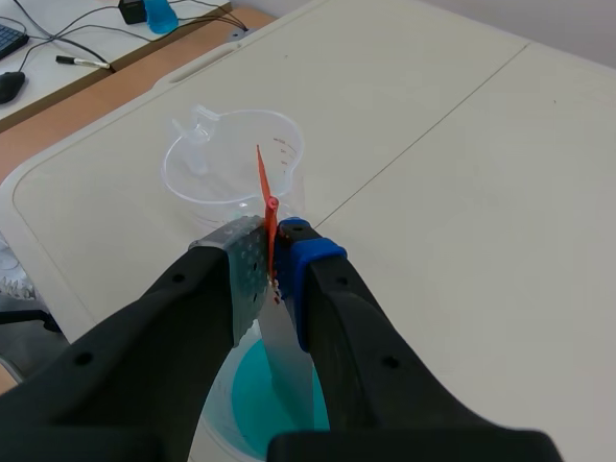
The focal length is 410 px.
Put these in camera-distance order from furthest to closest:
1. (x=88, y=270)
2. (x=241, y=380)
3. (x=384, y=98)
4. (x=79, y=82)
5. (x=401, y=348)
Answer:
(x=79, y=82), (x=384, y=98), (x=88, y=270), (x=241, y=380), (x=401, y=348)

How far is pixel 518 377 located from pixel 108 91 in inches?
35.40

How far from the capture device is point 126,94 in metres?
0.839

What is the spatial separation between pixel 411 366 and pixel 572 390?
254mm

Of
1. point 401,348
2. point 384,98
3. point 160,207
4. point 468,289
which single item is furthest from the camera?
point 384,98

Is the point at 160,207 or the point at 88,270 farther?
the point at 160,207

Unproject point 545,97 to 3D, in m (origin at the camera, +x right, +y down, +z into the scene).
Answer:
(0.242, -0.136, 0.407)

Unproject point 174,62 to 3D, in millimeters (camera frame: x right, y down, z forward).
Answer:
(-295, -375, 895)

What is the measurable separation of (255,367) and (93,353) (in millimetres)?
198

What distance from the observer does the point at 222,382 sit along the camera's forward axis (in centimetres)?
26.9

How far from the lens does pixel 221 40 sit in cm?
93.4

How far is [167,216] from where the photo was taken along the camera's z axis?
355 millimetres

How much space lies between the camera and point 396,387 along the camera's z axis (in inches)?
2.40

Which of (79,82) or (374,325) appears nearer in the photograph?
(374,325)

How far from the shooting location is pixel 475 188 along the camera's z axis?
1.144 ft

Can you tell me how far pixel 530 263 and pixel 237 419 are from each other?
0.236m

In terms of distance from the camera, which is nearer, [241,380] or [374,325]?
[374,325]

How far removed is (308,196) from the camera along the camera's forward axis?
356 mm

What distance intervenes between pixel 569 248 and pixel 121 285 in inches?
13.70

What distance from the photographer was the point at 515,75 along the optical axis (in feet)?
1.409

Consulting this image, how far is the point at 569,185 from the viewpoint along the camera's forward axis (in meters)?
0.344

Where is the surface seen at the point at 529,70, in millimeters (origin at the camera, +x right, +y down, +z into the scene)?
(240, -174, 432)

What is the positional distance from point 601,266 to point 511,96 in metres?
0.199
